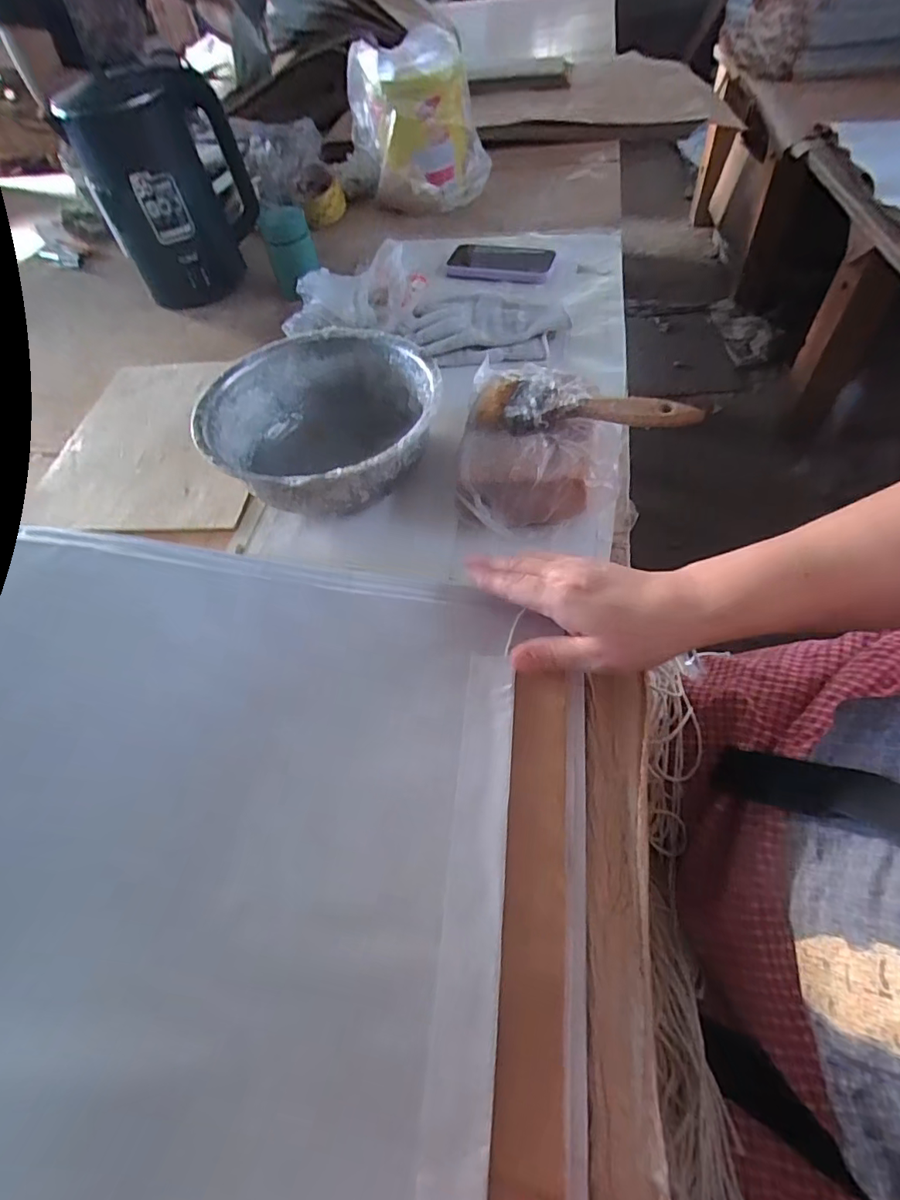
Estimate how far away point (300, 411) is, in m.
0.436
